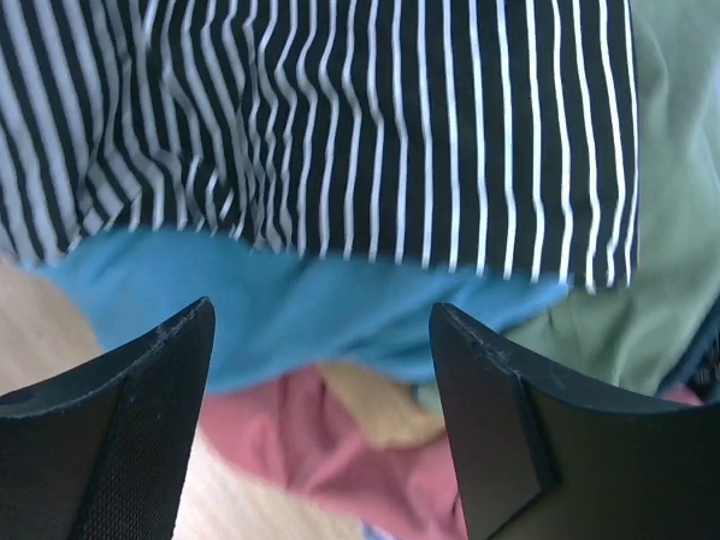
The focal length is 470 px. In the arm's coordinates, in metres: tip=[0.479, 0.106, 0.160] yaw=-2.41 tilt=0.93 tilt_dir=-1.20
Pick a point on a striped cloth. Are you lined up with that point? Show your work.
Striped cloth: at (429, 113)
Spot straight below the gripper: (270, 294)
Error right in the picture ≈ 0.043 m
Error up in the picture ≈ 0.069 m
Picture right, in the arm's axes = (cos(yaw), sin(yaw)) = (cos(-2.41), sin(-2.41)) = (-0.744, -0.668)
Picture up, in the arm's axes = (-sin(yaw), cos(yaw)) = (0.668, -0.744)
Move = error right * picture right + error up * picture up = 0.043 * (-0.744, -0.668) + 0.069 * (0.668, -0.744) = (0.014, -0.080) m
Goal = tip + move = (0.479, 0.106) + (0.014, -0.080) = (0.493, 0.026) m
Distance to move = sqrt(0.014^2 + (-0.080)^2) = 0.081 m
Lined up (within 0.02 m)? 0.081 >= 0.02, so no
